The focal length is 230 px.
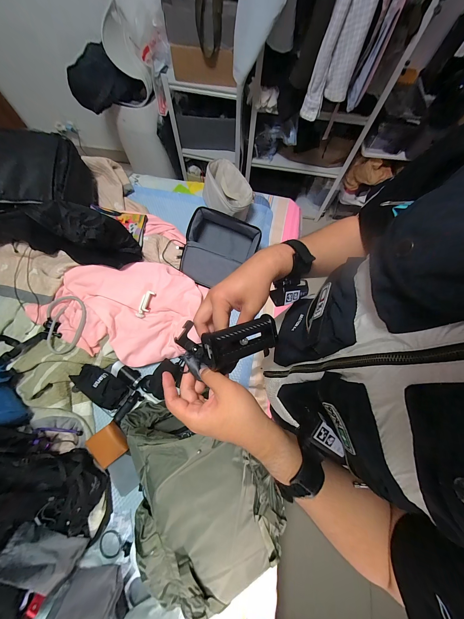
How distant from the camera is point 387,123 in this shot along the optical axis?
114.0cm

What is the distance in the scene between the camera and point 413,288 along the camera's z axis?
18.0 cm

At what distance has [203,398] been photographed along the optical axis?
321 millimetres

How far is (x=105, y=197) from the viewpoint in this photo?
0.989 meters

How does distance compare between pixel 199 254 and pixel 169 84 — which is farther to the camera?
pixel 169 84

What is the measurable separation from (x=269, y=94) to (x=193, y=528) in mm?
1647

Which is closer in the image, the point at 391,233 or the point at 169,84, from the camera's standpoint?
the point at 391,233

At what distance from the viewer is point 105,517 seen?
69.0cm

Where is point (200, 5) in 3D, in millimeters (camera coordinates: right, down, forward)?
(-123, -1186, 893)

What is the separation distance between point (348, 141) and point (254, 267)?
1395 mm

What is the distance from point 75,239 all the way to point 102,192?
0.346 metres

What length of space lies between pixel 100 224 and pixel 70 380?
1.731 feet

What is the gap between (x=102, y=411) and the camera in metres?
0.784

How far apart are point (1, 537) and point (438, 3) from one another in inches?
81.17

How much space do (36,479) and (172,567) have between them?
418 millimetres

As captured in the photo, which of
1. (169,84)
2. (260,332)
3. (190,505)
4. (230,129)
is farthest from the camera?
(230,129)

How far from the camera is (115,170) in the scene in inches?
40.20

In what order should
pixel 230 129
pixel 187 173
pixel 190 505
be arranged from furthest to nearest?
pixel 187 173
pixel 230 129
pixel 190 505

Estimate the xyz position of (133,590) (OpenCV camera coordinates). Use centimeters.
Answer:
(-27.6, 79.0, 64.3)

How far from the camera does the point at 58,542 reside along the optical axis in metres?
0.612

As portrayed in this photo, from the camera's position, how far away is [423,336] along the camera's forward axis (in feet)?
0.641

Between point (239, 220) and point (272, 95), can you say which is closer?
point (239, 220)

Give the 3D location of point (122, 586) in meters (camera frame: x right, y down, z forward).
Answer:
(-0.293, 0.743, 0.614)
